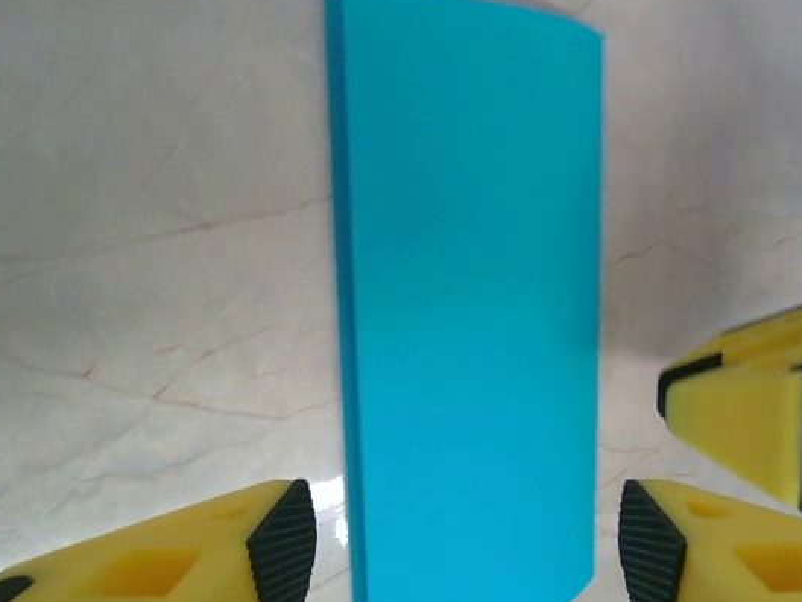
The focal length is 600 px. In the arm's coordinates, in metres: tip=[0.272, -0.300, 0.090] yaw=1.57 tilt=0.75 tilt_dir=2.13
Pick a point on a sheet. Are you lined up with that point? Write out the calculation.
Sheet: pixel (470, 298)
Where the gripper would land if lowered vertically: (284, 407)
Error right in the picture ≈ 0.057 m
Error up in the picture ≈ 0.024 m
Picture right, in the arm's axes = (cos(yaw), sin(yaw)) = (cos(1.57), sin(1.57)) = (0.001, 1.000)
Picture up, in the arm's axes = (-sin(yaw), cos(yaw)) = (-1.000, 0.001)
Move = error right * picture right + error up * picture up = 0.057 * (0.001, 1.000) + 0.024 * (-1.000, 0.001) = (-0.024, 0.057) m
Target = tip + move = (0.272, -0.300) + (-0.024, 0.057) = (0.248, -0.243) m
Distance to move = sqrt((-0.024)^2 + 0.057^2) = 0.062 m
Lined up (within 0.02 m)? 0.062 >= 0.02, so no
